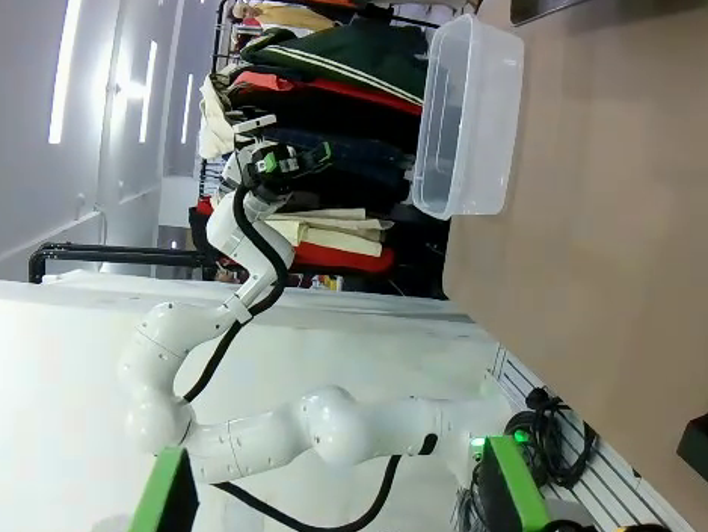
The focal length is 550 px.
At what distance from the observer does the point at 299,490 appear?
2.160 metres

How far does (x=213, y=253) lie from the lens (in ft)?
7.008

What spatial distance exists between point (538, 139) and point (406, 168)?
1328 millimetres

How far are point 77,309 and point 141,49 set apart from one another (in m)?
3.684

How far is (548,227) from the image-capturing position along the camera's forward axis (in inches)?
27.91

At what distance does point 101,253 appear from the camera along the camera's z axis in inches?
86.03

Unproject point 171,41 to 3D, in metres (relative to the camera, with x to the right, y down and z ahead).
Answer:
(-2.135, -2.697, 5.867)

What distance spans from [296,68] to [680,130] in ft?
5.336

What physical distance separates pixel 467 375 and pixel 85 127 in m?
3.201

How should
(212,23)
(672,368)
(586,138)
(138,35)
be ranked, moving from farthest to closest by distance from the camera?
(212,23) > (138,35) > (586,138) > (672,368)

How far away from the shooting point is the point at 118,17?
12.686 feet

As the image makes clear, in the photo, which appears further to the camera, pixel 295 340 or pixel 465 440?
pixel 295 340

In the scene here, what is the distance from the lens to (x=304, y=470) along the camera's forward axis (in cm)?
213.4

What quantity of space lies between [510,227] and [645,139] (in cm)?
32.1

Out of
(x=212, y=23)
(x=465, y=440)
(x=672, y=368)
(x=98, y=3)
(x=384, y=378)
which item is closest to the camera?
(x=672, y=368)

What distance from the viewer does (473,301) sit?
36.96 inches

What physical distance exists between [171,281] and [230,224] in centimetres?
157.0

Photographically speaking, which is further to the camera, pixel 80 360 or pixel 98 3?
pixel 98 3

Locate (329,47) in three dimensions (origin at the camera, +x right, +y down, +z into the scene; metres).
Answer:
(-0.080, -0.783, 1.849)

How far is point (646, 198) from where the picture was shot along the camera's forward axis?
0.505m

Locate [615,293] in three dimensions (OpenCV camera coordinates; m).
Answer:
(0.285, 0.027, 0.548)

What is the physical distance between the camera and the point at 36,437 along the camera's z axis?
1982 mm

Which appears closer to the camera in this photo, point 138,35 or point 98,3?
point 98,3
